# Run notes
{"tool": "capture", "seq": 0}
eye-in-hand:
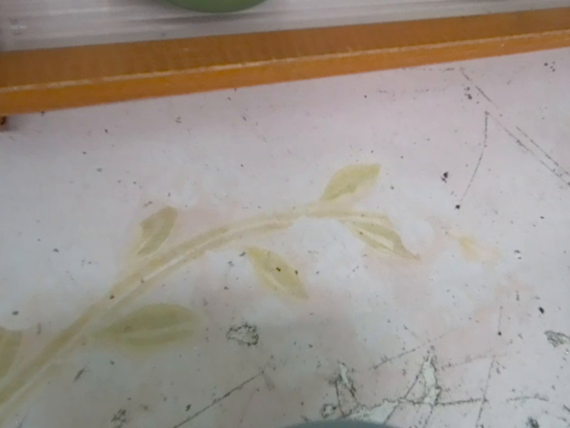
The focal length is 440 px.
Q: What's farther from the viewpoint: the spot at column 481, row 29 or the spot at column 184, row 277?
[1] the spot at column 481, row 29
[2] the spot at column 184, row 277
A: [1]
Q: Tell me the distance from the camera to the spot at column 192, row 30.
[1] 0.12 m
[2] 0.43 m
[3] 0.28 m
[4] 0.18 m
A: [4]
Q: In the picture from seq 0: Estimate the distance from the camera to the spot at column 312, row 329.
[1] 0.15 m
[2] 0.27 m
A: [1]
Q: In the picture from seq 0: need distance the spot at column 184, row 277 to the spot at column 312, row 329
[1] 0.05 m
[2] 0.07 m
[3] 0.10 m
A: [1]
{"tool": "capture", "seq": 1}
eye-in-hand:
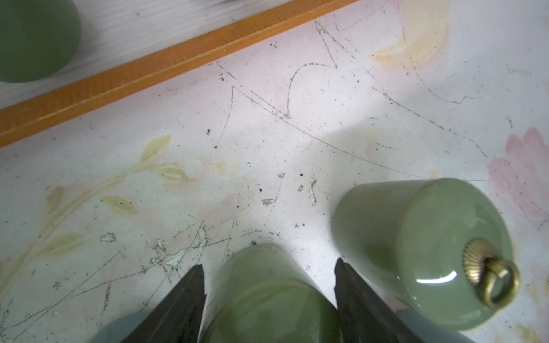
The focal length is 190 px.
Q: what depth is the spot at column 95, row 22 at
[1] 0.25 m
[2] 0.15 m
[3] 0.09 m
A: [2]
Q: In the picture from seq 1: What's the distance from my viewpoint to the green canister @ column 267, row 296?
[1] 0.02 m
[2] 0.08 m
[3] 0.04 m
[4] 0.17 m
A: [2]
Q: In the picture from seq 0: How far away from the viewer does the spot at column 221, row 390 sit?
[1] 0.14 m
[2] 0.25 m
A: [1]
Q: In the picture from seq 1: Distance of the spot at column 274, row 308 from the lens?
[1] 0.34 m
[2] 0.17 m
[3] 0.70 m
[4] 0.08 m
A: [4]
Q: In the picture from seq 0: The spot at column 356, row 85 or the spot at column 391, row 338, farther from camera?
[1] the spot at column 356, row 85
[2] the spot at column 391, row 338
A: [1]
